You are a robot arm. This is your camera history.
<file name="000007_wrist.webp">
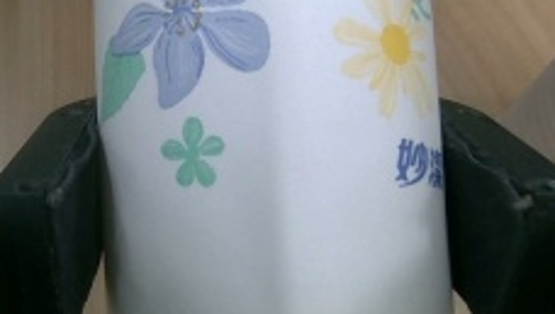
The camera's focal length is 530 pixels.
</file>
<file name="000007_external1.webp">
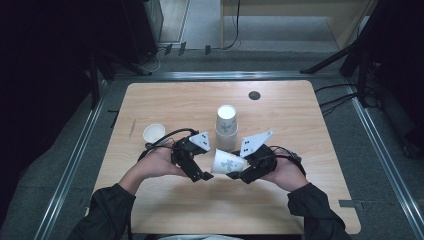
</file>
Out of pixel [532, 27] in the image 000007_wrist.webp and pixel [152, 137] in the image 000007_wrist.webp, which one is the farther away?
Pixel [532, 27] in the image 000007_wrist.webp
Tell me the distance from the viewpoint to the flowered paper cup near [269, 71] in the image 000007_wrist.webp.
0.073 metres
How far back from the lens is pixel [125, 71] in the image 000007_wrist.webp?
0.079 metres
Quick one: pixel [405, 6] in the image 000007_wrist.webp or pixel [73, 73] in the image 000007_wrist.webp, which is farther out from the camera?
Pixel [73, 73] in the image 000007_wrist.webp
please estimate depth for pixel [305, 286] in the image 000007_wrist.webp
0.073 metres
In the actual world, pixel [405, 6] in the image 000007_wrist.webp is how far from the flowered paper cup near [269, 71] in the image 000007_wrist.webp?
0.025 metres
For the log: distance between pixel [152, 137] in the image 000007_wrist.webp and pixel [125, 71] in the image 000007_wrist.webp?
0.012 metres
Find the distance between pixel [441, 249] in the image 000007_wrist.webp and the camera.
0.085 metres
